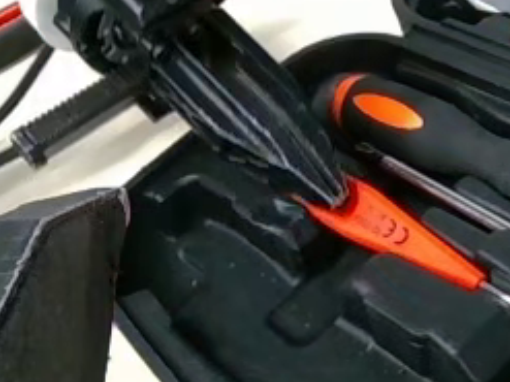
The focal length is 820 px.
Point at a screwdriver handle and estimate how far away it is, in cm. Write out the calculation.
Location: (387, 114)
Edge pixels: (422, 170), (451, 104)
Apparent size = √((451 - 422)² + (170 - 104)²) = 72 px
Real size ≈ 2.4 cm
Depth = focal length · real size / apparent size = 820 · 2.4 / 72 = 27.3 cm
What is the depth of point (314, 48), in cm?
28.5
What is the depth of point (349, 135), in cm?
27.3
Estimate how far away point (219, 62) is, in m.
0.257
